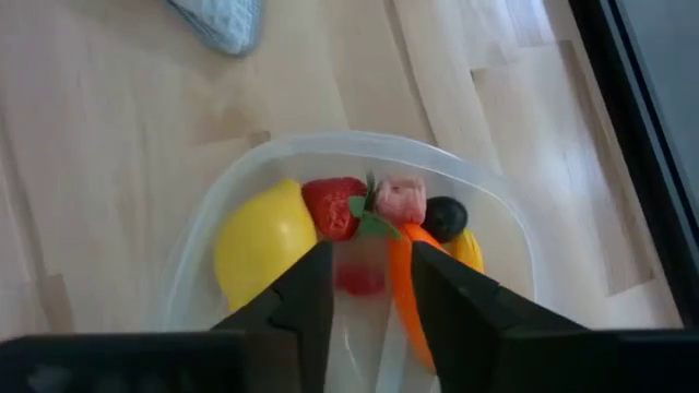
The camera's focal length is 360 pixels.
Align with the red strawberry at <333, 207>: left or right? left
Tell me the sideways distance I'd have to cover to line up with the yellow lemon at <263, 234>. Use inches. left 1.7 in
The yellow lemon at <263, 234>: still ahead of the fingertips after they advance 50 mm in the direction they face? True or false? false
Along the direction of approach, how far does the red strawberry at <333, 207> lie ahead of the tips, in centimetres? around 5.3 cm
